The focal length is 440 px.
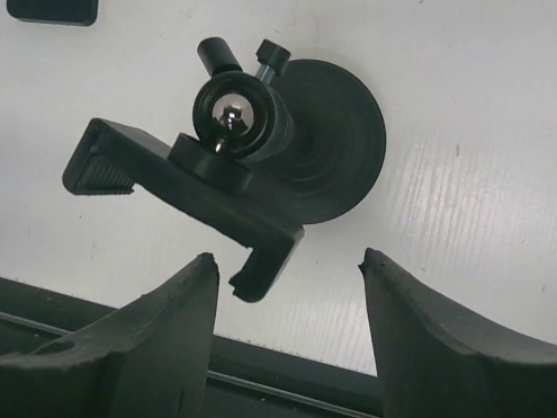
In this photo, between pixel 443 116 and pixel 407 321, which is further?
pixel 443 116

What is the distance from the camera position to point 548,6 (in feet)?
0.893

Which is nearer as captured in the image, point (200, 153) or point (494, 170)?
point (200, 153)

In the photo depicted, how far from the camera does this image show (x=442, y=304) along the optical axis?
9.5 centimetres

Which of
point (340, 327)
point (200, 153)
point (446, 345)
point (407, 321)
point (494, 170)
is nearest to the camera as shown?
point (446, 345)

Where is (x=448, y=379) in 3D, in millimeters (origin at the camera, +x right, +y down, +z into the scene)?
(27, 27, 68)

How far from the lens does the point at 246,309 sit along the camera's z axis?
1.067 feet

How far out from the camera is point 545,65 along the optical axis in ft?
0.902

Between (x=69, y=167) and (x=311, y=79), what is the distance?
19.2 cm

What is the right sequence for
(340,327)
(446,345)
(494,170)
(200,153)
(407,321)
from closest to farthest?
(446,345)
(407,321)
(200,153)
(494,170)
(340,327)

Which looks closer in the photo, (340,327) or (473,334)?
(473,334)

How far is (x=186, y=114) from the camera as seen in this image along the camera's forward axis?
0.323 m

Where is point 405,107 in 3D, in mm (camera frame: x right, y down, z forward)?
(86, -68, 294)

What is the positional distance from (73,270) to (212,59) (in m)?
0.255

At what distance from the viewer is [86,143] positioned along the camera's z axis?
0.135 metres

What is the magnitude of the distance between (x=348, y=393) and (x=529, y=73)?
0.251 metres

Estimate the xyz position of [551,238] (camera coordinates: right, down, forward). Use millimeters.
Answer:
(181, 19, 282)

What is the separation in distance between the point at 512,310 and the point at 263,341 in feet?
0.574

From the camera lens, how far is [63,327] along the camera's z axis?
355mm

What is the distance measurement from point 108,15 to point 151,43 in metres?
0.040

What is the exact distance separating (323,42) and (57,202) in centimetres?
23.6

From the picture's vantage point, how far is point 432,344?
0.075 meters

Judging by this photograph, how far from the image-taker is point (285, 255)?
0.128m
